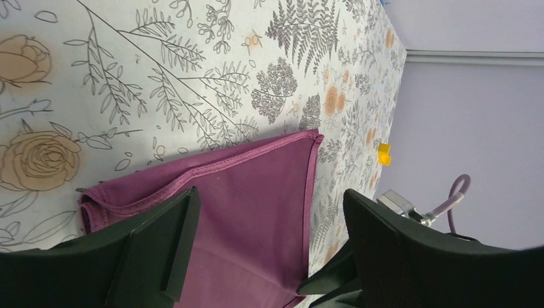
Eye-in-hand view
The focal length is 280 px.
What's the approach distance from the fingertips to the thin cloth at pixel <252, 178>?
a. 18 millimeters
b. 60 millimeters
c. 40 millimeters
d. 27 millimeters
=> b. 60 millimeters
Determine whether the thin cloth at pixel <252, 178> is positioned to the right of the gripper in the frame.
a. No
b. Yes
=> a. No
